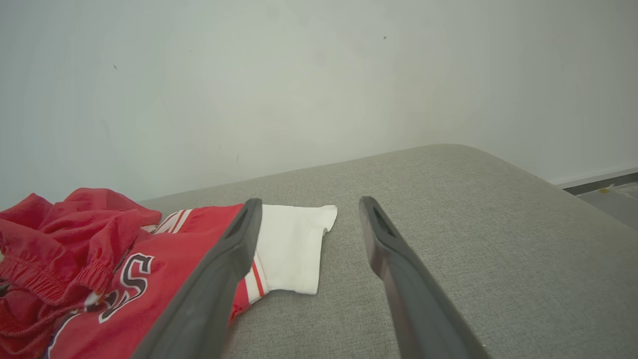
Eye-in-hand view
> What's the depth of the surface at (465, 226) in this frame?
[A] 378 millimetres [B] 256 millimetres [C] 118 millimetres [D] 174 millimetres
B
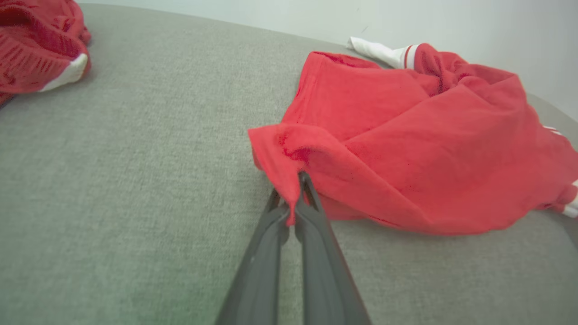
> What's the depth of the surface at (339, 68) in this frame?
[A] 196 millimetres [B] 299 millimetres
A
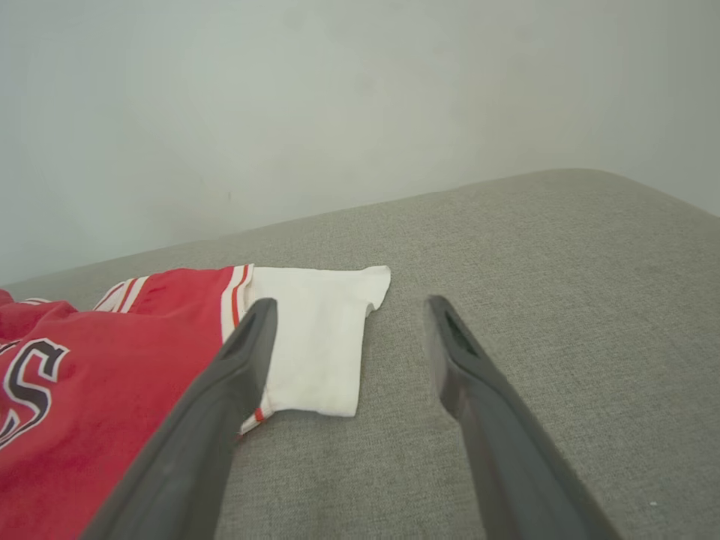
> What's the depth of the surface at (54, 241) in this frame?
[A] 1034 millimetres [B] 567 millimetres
B
